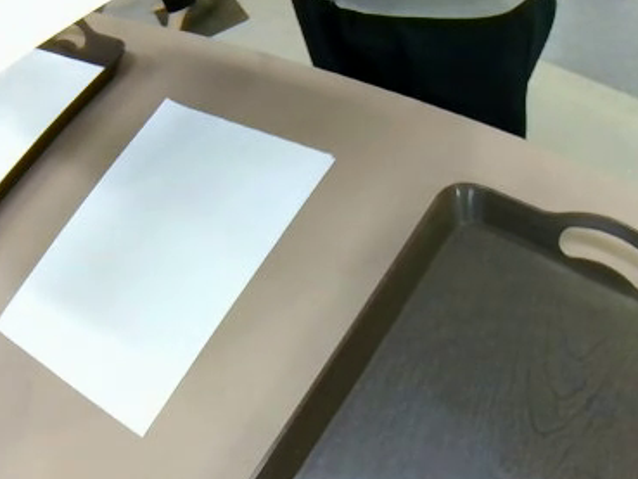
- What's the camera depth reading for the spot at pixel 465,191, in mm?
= 491
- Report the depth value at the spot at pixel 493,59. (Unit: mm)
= 724
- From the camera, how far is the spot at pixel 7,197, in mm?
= 635
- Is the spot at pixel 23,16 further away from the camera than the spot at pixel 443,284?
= No
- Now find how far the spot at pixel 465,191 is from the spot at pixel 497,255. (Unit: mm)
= 57
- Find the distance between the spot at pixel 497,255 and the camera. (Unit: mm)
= 479
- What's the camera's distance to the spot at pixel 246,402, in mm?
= 460
